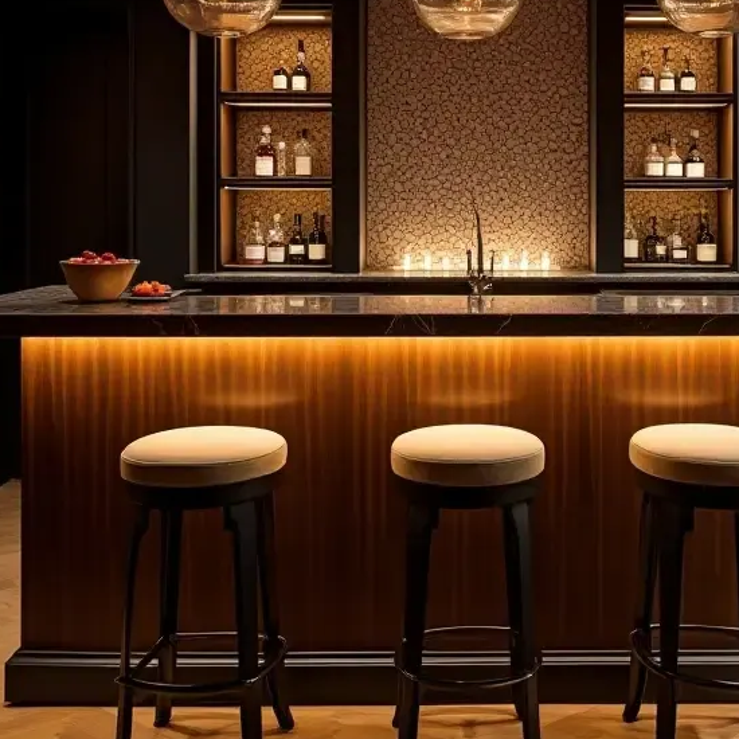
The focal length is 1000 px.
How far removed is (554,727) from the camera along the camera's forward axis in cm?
291

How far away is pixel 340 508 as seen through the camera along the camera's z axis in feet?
10.0

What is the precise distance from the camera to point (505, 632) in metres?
2.96

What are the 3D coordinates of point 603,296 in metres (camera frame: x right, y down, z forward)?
(0.76, -0.24, 3.17)

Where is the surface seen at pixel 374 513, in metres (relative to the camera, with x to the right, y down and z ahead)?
(0.02, 0.42, 3.05)

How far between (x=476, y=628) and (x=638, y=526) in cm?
56

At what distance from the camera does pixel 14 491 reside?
5.66 meters

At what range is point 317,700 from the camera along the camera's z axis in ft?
10.2

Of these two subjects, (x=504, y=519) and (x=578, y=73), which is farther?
(x=578, y=73)

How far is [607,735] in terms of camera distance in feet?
9.36

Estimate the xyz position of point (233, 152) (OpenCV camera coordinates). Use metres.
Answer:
(-0.78, -1.26, 5.75)

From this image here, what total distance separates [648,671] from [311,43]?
4.11 m

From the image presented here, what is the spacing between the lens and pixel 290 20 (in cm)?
552

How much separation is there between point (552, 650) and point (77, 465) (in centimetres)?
152

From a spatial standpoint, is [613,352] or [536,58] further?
[536,58]

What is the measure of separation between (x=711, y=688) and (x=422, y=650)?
0.78m

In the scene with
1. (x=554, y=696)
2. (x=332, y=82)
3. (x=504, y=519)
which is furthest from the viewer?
(x=332, y=82)

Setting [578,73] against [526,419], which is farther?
[578,73]

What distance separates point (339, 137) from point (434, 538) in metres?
2.94

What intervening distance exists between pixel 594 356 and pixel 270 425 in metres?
0.98

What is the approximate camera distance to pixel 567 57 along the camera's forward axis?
5596mm

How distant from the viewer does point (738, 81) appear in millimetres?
5135

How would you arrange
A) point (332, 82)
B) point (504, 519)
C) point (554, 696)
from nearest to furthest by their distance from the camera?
point (504, 519) → point (554, 696) → point (332, 82)
